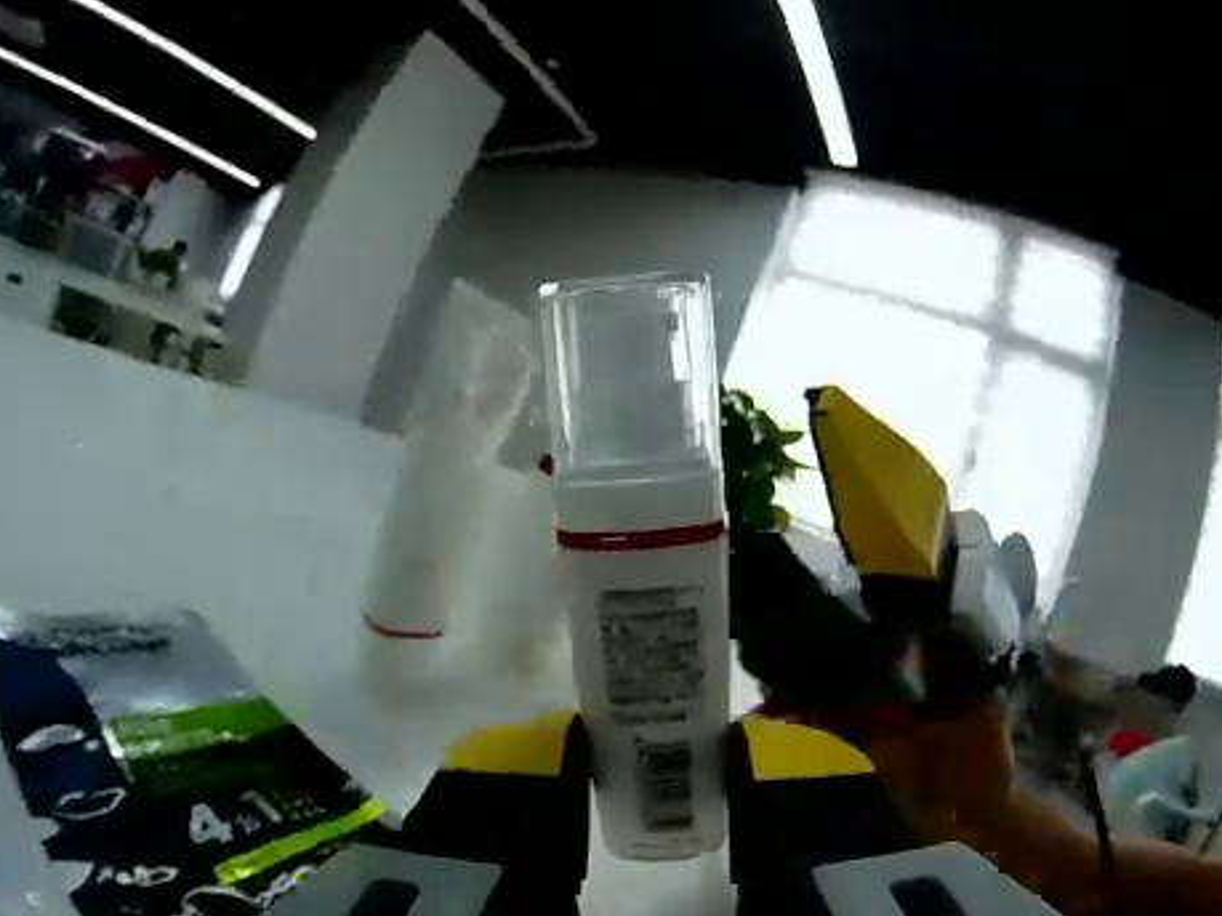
<question>The white tube vs the white foam pump bottle, which is nearer the lens?
1: the white tube 2: the white foam pump bottle</question>
<answer>2: the white foam pump bottle</answer>
<question>will need to grip the white foam pump bottle, how wide is it
1: 27 millimeters 2: 13 millimeters</question>
<answer>1: 27 millimeters</answer>
